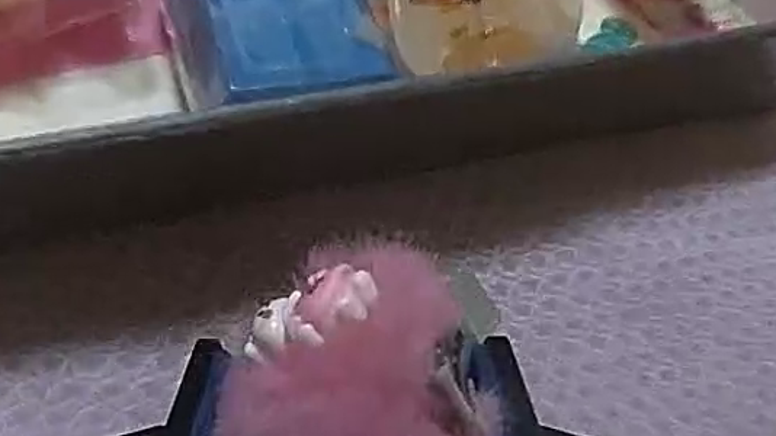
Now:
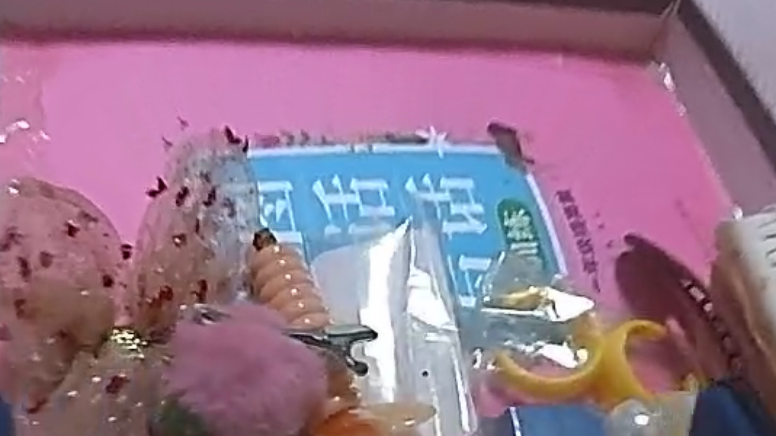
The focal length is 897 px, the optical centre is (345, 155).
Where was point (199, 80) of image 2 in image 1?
out of view
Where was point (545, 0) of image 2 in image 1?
out of view
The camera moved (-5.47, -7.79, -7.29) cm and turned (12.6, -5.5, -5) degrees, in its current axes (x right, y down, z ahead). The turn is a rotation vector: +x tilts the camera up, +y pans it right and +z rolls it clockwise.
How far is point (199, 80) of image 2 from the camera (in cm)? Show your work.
Match in image 1: out of view, so can't triangulate
Depth ≈ 32.1 cm
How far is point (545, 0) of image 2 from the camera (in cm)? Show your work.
Match in image 1: out of view, so can't triangulate
Depth ≈ 36.6 cm
